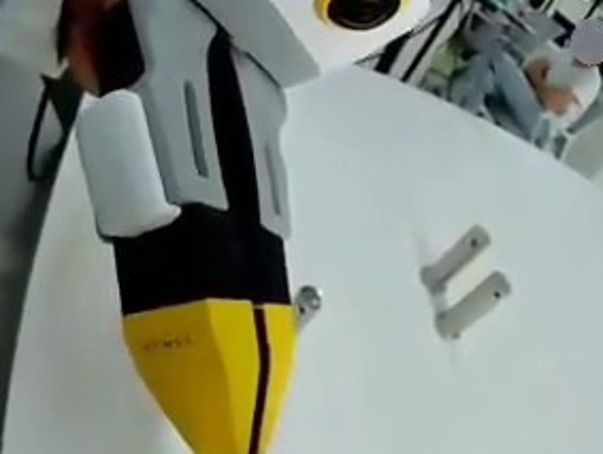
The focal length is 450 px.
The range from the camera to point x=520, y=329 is 381 mm.
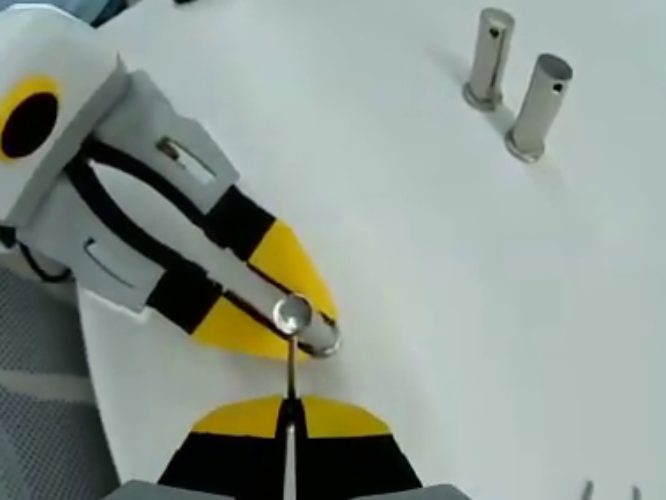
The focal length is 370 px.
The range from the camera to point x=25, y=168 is 75 mm.
